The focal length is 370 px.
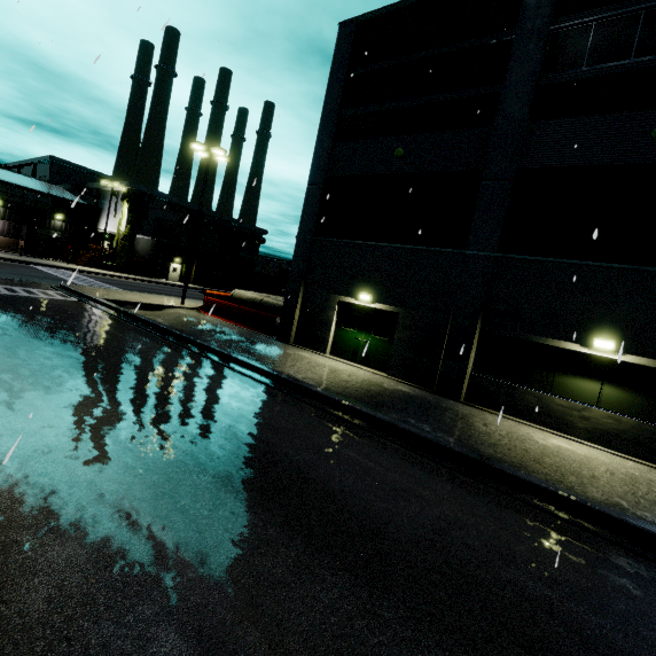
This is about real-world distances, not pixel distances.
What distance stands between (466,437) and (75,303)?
57.5ft

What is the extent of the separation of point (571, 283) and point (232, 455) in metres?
10.8

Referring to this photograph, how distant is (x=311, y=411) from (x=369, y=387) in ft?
13.6

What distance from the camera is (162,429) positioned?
6255 mm

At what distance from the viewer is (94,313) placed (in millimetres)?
15398

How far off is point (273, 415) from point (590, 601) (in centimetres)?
567

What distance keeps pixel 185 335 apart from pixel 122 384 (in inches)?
219

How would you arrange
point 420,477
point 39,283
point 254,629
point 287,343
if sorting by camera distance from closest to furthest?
point 254,629
point 420,477
point 287,343
point 39,283

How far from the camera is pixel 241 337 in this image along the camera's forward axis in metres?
17.0

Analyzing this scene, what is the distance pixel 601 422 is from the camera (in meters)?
10.7

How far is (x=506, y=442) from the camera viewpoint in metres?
9.93

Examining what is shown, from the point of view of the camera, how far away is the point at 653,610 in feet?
14.7

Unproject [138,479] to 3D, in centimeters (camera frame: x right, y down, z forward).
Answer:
(-244, 194, 473)

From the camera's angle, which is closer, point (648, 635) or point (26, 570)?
point (26, 570)

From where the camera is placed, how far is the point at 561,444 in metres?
10.2

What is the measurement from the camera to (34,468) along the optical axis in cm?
449

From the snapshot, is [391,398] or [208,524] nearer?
[208,524]

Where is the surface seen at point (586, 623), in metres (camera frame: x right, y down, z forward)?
(2.70, 3.08, 4.04)

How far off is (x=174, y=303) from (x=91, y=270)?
21541 mm

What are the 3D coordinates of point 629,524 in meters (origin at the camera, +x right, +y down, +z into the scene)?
(4.70, 3.06, 5.98)

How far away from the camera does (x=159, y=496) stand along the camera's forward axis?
4.52 m

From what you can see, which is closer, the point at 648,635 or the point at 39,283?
the point at 648,635

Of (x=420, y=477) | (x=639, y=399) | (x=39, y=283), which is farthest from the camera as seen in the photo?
(x=39, y=283)
